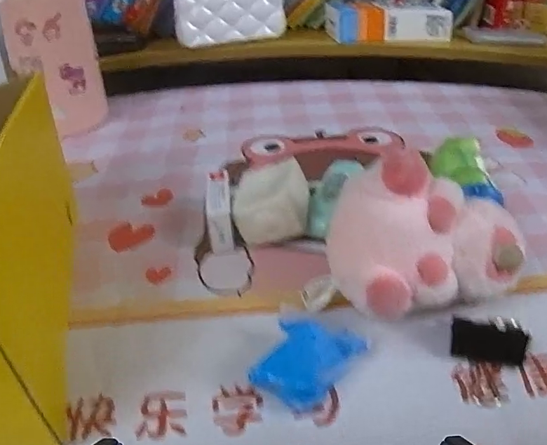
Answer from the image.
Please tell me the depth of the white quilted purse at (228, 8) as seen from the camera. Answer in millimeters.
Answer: 563 mm
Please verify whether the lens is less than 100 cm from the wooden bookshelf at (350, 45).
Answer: yes
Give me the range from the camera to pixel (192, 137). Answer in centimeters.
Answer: 48 cm
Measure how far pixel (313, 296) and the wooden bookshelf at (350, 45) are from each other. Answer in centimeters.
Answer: 39 cm
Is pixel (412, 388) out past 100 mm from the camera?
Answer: yes
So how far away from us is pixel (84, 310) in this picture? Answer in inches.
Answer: 12 in
